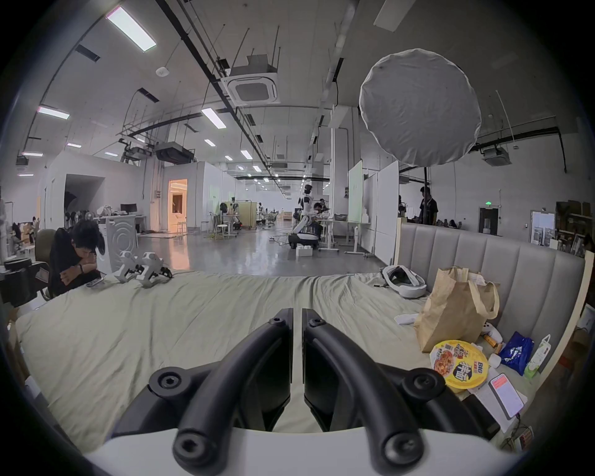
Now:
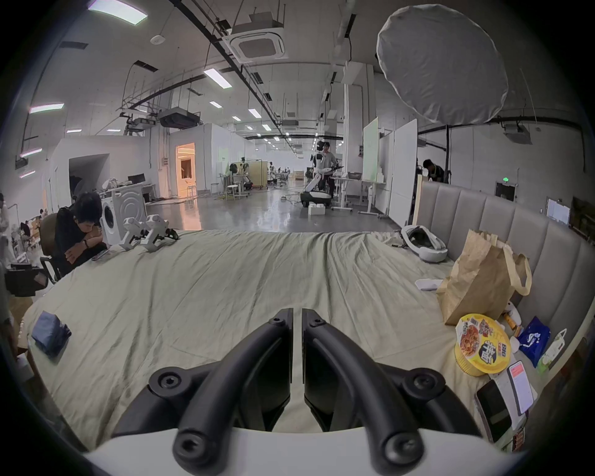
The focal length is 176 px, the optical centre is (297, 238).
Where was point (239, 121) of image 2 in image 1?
[231, 160]
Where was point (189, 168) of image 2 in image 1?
[181, 203]
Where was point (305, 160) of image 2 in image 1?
[293, 201]
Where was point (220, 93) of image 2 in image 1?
[215, 132]
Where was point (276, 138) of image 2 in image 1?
[266, 179]
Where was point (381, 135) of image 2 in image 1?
[365, 176]
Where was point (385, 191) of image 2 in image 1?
[370, 230]
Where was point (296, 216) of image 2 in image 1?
[284, 258]
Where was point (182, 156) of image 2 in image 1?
[175, 190]
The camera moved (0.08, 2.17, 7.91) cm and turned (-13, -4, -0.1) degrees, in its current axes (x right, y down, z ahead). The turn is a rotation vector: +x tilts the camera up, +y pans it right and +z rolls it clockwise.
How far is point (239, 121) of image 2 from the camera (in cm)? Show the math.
In image 1: (231, 160)
Lens distortion: too large to triangulate
Estimated depth: about 613.1 cm
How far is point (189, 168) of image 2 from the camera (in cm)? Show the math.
In image 1: (181, 203)
Lens distortion: too large to triangulate
Estimated depth: about 594.2 cm
